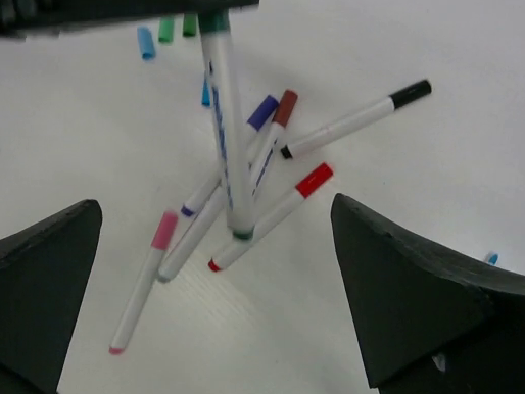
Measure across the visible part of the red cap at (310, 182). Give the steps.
True span ≈ 2.9 cm
Opposite edges: (300, 192), (329, 167)
Apparent span = √((329 - 300)² + (192 - 167)²) = 38 px
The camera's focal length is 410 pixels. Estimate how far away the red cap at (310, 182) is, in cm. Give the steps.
Depth = focal length · true span / apparent span = 410 · 2.9 / 38 = 31.3 cm
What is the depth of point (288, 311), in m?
0.30
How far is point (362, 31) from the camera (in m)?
0.33
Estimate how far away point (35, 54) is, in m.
0.43
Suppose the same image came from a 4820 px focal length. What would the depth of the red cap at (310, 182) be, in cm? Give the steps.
Depth = focal length · true span / apparent span = 4820 · 2.9 / 38 = 367.8 cm
